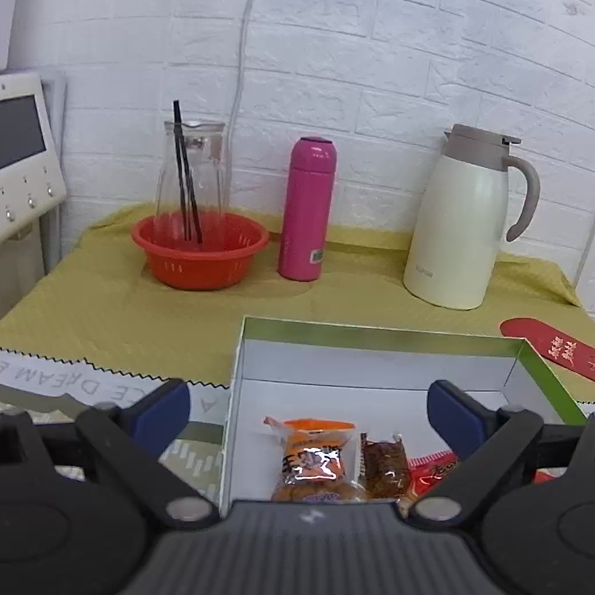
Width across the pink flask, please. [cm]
6.1 centimetres.
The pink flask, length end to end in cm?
20.3 centimetres.
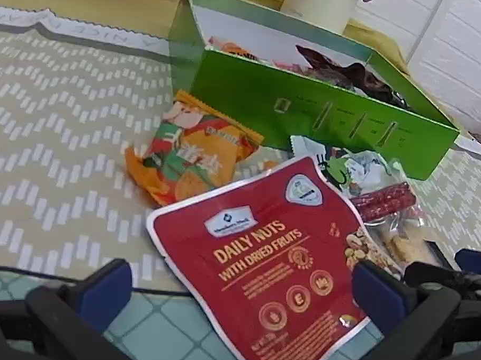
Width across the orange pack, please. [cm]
5.8 centimetres.
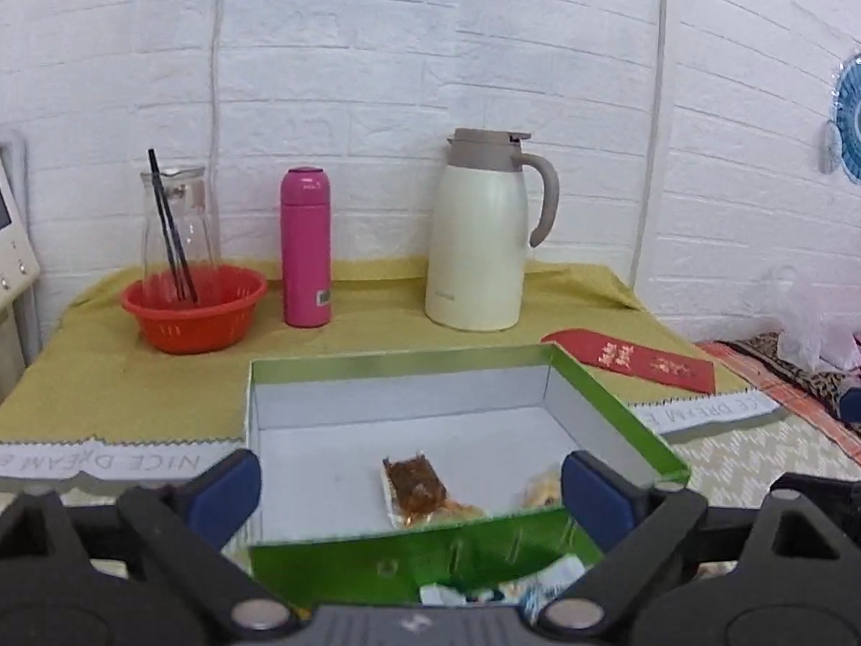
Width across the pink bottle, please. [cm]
6.2 centimetres.
